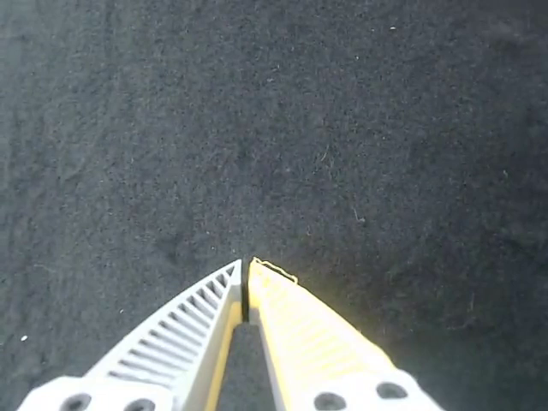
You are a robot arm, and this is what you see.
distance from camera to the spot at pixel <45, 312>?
164 millimetres.
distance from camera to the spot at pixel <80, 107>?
190 millimetres.
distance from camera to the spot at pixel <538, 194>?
147 millimetres.
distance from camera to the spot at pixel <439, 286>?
143 millimetres.
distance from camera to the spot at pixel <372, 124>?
164 millimetres.
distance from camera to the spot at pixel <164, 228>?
166 millimetres.
